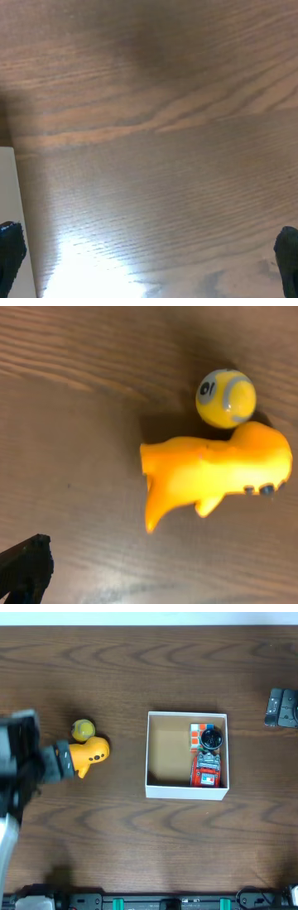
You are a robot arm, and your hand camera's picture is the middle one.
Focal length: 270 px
Along the line the hand is pointing, how far ahead of the fingertips does the yellow ball seen at <226, 397> lie?
[A] 81 mm [B] 166 mm
[B]
left or right of the jaws: the yellow ball seen at <226, 397>
[A] right [B] left
[A]
How far ahead of the fingertips is the yellow toy seen at <215, 472>, measured along the gripper's pointing direction?
[A] 68 mm [B] 122 mm
[B]
How much up-down offset separates the yellow ball seen at <226, 397> from the TCP's approach line in the tool frame?
13 mm up
Is the yellow toy seen at <215, 472> right of the gripper or left of it?
[A] right [B] left
[A]
